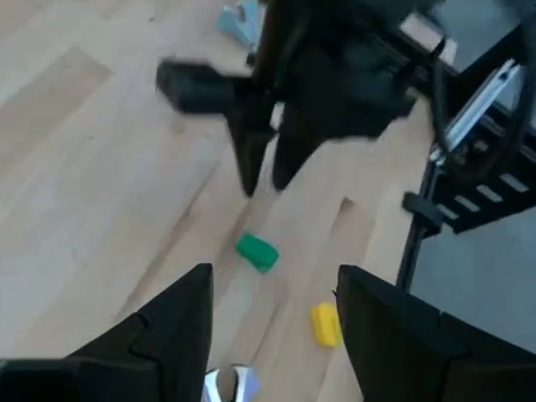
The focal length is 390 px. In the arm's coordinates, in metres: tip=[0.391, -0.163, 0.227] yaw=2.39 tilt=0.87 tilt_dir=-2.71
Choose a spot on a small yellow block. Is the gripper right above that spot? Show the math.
Small yellow block: at (327, 334)
Where the gripper would land: (130, 349)
Gap right in the image ≈ 0.170 m
Gap up in the image ≈ 0.017 m
Image right, in the arm's axes = (cos(yaw), sin(yaw)) = (cos(2.39), sin(2.39)) = (-0.731, 0.683)
Image up, in the arm's axes = (-sin(yaw), cos(yaw)) = (-0.683, -0.731)
Move = gap right × image right + gap up × image up = 0.170 × (-0.731, 0.683) + 0.017 × (-0.683, -0.731) = (-0.136, 0.104) m
Goal = tip + move = (0.391, -0.163) + (-0.136, 0.104) = (0.255, -0.059) m
Length of the move = √((-0.136)² + 0.104²) = 0.171 m
Lined up (within 0.02 m)? 0.171 ≥ 0.02, so no
